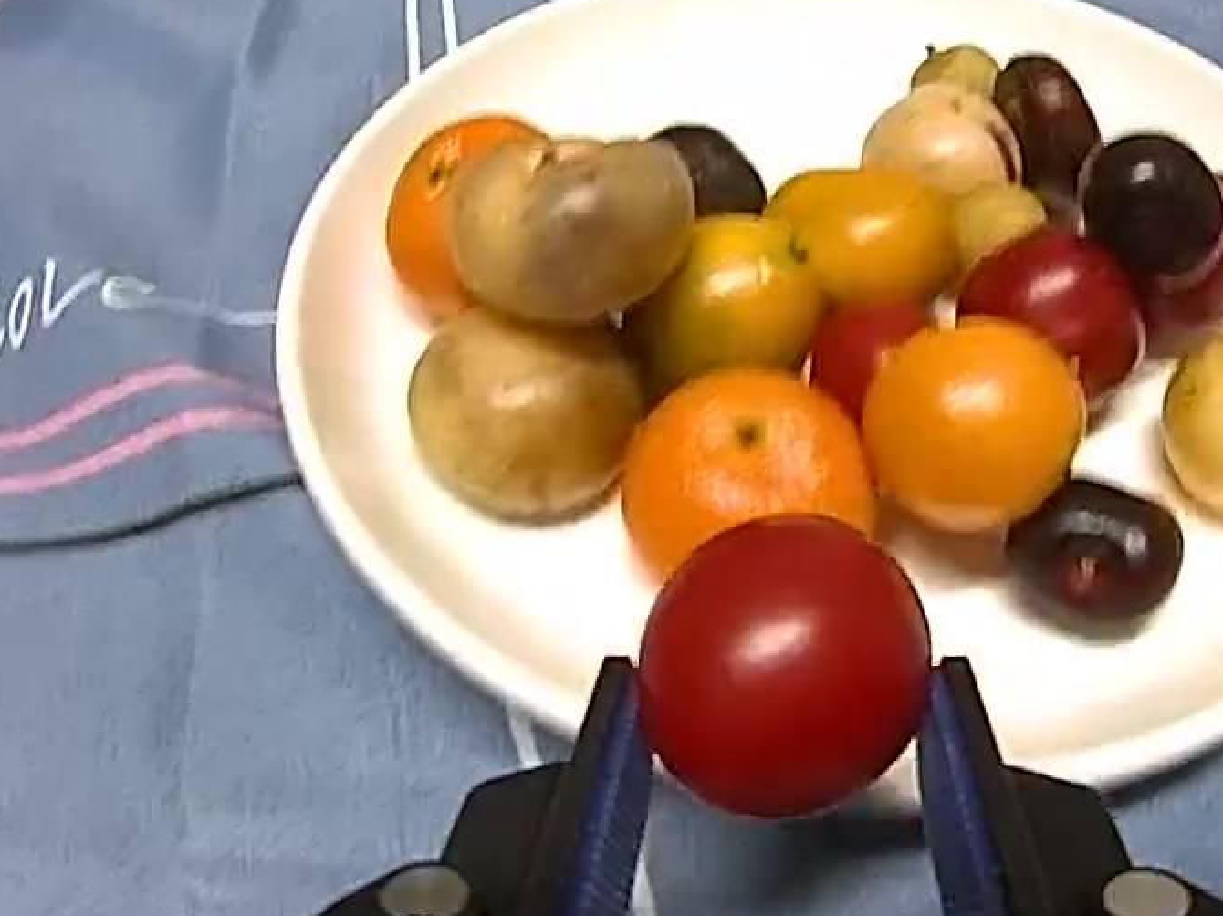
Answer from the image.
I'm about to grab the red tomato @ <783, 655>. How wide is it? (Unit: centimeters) I'd put it at 3.0 cm.
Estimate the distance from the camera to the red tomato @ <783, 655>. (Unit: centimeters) Somewhere near 10.5 cm.
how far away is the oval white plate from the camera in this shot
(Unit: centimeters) The depth is 31.4 cm.
